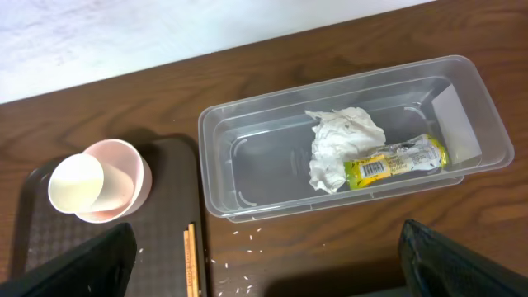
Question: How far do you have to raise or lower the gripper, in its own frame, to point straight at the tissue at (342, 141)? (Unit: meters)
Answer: Down by 0.073m

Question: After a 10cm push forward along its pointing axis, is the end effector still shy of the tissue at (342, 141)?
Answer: Yes

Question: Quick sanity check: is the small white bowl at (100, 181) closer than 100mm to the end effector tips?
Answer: No

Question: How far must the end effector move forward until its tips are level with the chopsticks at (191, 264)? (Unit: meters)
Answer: About 0.194m

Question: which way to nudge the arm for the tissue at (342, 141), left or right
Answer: Right

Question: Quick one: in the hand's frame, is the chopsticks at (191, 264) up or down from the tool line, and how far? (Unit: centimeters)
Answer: Down by 22.8cm

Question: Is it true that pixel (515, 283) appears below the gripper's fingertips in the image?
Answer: Yes

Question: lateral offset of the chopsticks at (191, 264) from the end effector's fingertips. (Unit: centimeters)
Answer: Left by 9.7cm

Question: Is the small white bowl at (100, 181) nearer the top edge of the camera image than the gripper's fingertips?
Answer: Yes

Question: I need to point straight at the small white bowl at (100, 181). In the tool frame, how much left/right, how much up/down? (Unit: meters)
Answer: Left by 0.203m / down by 0.106m

